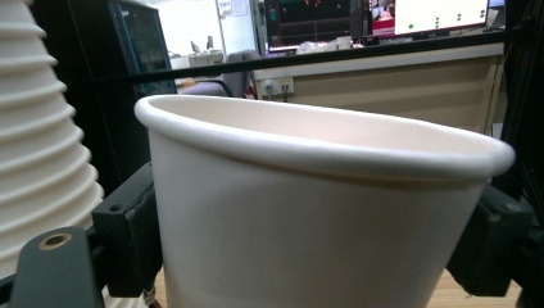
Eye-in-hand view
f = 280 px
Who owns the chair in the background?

Can't tell from the photo

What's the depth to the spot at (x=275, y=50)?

about 1.75 m

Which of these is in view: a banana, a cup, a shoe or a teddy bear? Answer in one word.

Cup

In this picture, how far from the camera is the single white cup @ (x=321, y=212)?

about 0.05 m

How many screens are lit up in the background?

Two screens

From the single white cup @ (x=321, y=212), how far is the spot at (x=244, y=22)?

about 4.46 m

